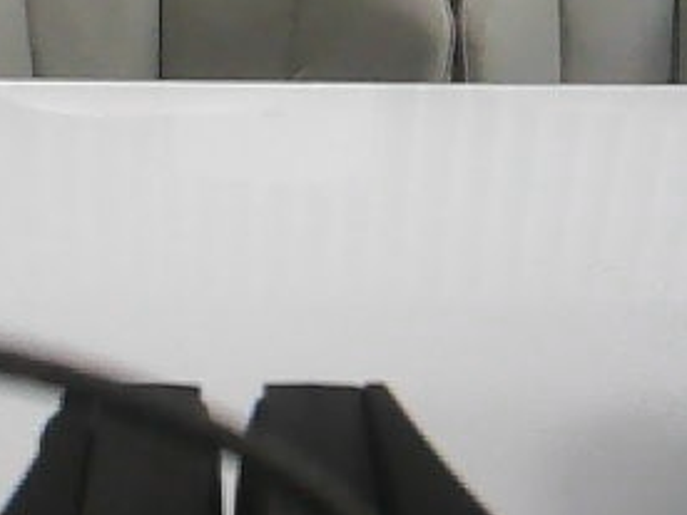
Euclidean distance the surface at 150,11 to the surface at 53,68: 0.107 metres.
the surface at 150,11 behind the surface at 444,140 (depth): 0.315 metres.
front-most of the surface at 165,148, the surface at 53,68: The surface at 165,148.
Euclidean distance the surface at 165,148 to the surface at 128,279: 0.176 metres.
